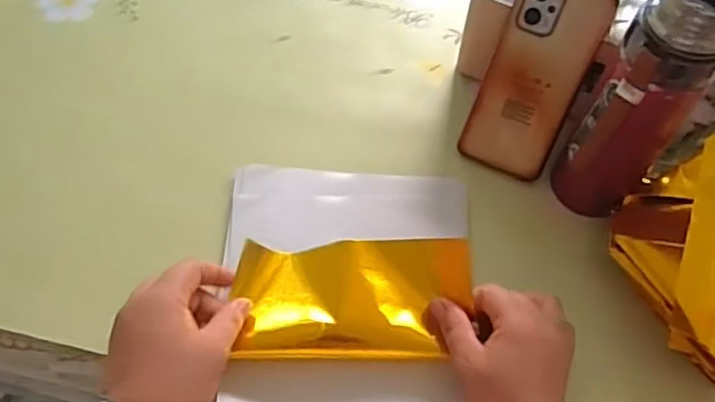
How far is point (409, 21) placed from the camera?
65.7 centimetres

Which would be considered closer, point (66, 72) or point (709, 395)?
point (709, 395)

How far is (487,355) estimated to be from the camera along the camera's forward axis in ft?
1.38

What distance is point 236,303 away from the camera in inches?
17.98

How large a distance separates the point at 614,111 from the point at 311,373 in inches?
10.88

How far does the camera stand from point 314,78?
62.9 cm

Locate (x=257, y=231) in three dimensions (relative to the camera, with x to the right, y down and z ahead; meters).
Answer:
(-0.080, 0.025, 0.526)

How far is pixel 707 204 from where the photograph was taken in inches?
18.70

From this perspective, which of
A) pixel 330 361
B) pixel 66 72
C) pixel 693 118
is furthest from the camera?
pixel 66 72

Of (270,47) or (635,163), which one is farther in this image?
(270,47)

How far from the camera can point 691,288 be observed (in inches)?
17.68

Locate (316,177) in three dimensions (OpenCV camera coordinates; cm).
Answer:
(-3.4, -1.9, 54.3)

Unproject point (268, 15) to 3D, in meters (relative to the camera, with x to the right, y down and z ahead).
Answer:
(-0.089, -0.185, 0.656)

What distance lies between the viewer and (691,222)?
46.6 cm

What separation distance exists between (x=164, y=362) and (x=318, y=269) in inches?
5.57

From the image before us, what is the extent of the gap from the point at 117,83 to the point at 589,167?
0.43 m

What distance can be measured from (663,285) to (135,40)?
0.52 meters

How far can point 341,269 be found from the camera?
0.49 m

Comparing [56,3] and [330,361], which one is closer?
[330,361]

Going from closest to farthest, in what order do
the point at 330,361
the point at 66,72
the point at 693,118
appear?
the point at 330,361 → the point at 693,118 → the point at 66,72

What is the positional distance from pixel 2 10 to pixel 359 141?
0.36 metres

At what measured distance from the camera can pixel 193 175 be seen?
593mm
